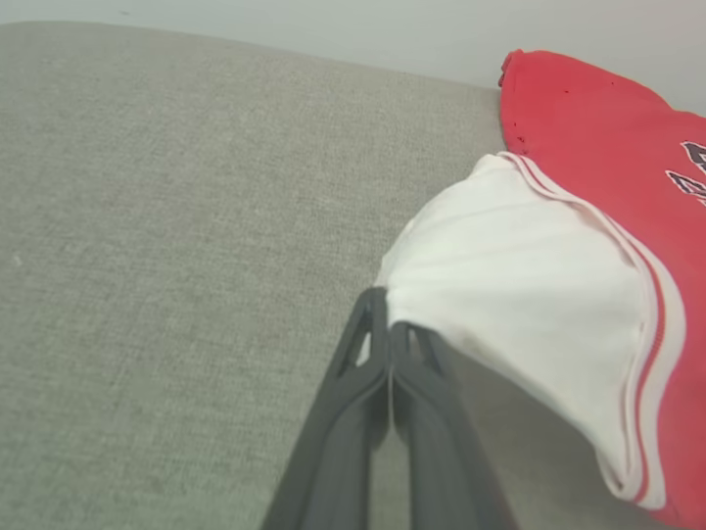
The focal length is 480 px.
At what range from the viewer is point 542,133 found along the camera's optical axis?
306mm

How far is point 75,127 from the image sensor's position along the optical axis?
0.261m

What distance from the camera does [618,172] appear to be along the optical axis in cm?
28.0

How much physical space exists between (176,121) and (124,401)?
168 mm

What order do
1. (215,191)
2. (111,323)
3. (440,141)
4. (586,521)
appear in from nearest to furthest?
(586,521) < (111,323) < (215,191) < (440,141)

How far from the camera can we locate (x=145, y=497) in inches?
5.54

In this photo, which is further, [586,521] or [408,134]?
[408,134]

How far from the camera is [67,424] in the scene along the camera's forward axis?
6.03 inches

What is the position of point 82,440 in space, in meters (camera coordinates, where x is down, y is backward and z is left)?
(0.053, -0.151, 0.081)

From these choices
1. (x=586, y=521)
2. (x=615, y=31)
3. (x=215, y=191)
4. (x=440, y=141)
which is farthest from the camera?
(x=615, y=31)

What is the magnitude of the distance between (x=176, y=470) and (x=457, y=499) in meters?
0.112

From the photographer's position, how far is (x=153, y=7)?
0.542m

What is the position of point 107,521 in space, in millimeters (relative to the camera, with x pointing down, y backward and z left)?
(71, -136, 67)

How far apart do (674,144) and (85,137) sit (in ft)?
1.233

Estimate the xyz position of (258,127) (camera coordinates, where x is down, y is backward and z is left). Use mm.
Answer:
(-76, -274, 52)

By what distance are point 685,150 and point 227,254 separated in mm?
323

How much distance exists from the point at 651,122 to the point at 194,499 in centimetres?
38.3

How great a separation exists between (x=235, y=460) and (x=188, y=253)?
8.9cm

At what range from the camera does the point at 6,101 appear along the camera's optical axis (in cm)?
27.8

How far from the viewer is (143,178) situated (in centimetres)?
23.3

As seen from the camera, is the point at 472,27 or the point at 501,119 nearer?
the point at 501,119

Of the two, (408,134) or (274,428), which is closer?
(274,428)

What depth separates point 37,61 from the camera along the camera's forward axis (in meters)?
0.317
